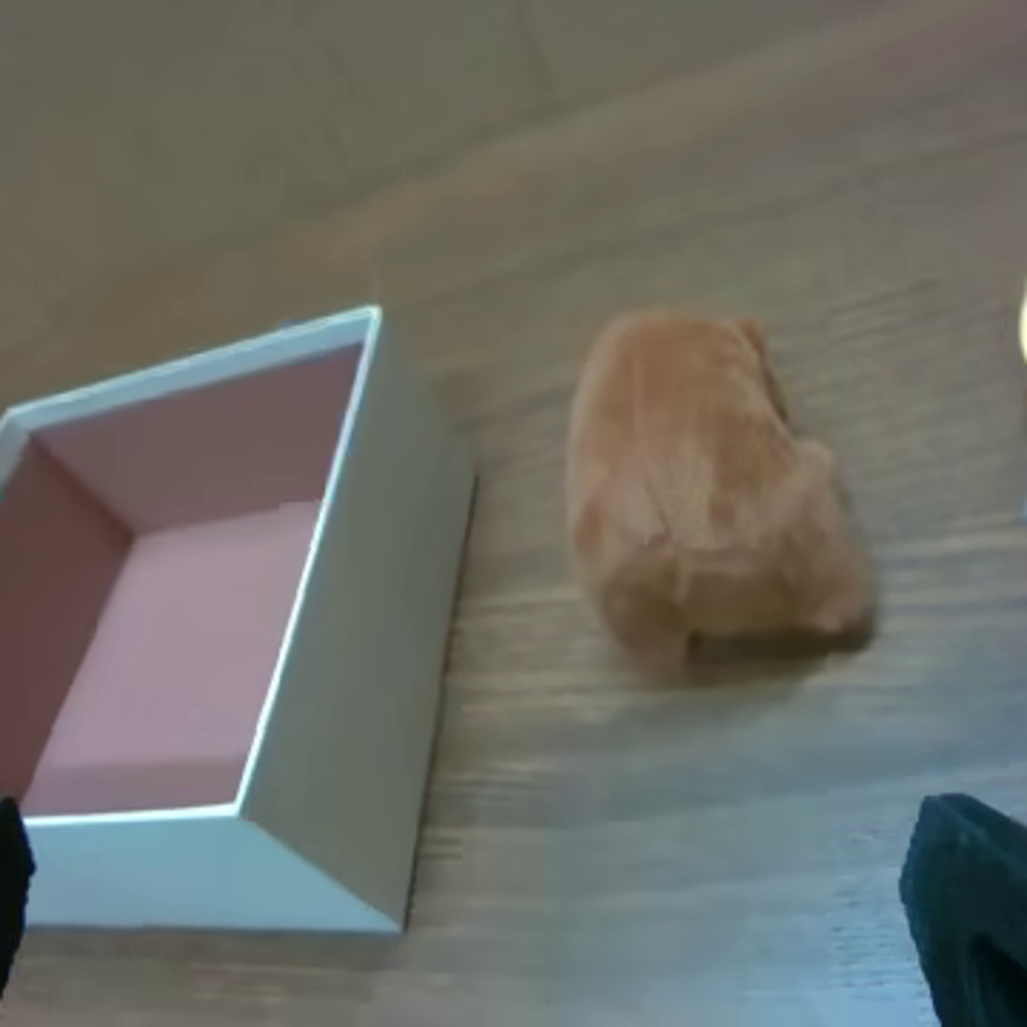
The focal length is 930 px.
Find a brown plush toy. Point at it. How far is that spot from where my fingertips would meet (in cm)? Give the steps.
Where the fingertips would meet: pixel (451, 849), depth ≈ 9.5 cm
Brown plush toy: pixel (720, 554), depth ≈ 24.9 cm
Forward = object depth − fingertip depth = 24.9 − 9.5 = 15.4 cm
Right of the fingertips ≈ 7.2 cm
Down from the fingertips ≈ -2.3 cm
Total distance = √(forward² + right² + down²) = √(15.4² + 7.2² + (-2.3)²) = 17.2 cm
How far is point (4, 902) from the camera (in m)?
0.093
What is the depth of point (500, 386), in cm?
43.2
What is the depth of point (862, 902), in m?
0.235
